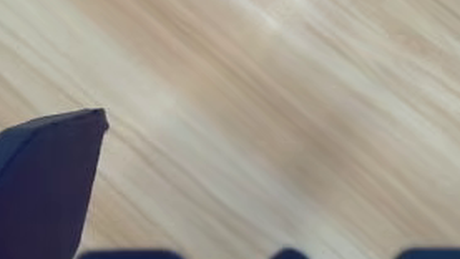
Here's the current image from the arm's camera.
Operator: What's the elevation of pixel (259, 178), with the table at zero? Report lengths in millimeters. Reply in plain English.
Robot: It's 0 mm up.
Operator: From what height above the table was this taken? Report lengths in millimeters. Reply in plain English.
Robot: The camera is at 331 mm.
